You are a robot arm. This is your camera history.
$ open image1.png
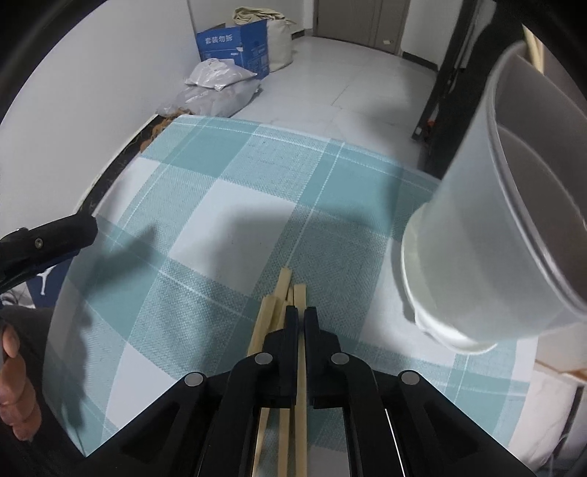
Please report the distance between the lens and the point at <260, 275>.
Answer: 5.7 in
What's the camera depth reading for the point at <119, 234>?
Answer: 6.0 in
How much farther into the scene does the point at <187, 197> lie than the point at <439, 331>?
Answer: 2.2 in
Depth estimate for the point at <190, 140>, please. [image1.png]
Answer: 7.6 in
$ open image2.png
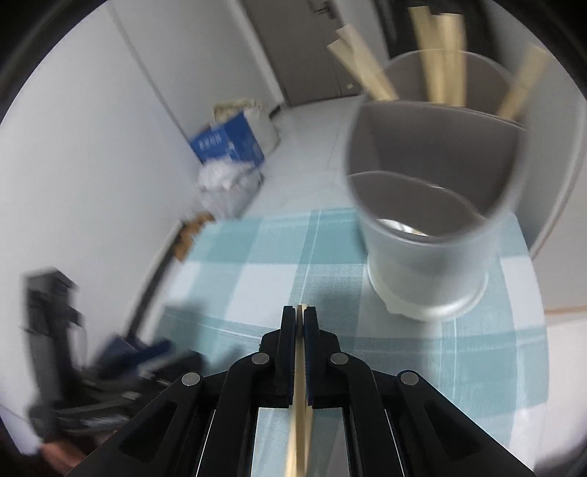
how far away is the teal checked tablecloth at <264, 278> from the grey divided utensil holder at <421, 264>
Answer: 6.8 in
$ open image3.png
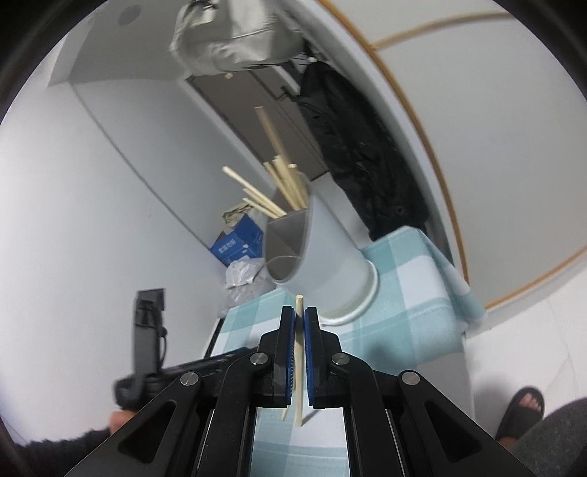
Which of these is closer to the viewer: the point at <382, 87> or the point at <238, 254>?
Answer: the point at <382, 87>
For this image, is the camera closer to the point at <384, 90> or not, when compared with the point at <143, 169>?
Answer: yep
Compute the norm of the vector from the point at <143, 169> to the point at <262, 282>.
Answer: 45.2 in
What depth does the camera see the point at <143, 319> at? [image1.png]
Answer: 5.0 in
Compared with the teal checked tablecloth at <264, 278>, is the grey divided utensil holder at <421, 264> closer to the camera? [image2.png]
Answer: yep
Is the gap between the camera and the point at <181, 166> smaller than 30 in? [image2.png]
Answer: nope
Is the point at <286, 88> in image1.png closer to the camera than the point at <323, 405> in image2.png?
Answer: nope
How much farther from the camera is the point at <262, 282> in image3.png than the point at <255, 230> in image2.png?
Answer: 38.5 in
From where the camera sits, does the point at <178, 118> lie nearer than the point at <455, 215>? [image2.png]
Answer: nope
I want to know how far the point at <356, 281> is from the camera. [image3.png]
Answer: 10.4 in
